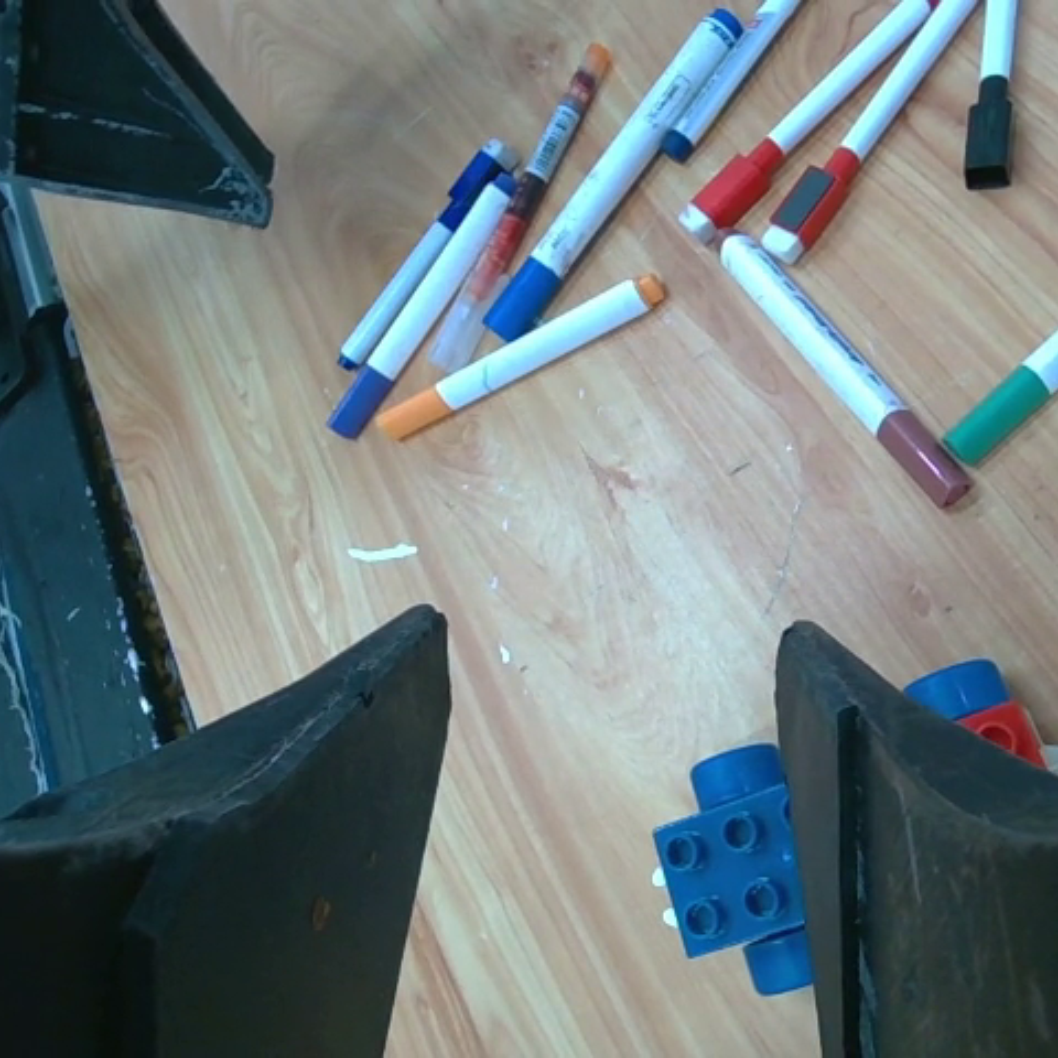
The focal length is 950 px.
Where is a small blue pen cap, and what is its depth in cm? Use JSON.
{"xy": [530, 292], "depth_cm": 34.7}
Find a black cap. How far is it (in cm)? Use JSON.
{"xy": [990, 115], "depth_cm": 28.7}
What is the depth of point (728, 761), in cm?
25.9
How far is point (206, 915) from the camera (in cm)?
6.9
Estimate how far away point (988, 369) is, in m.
0.280
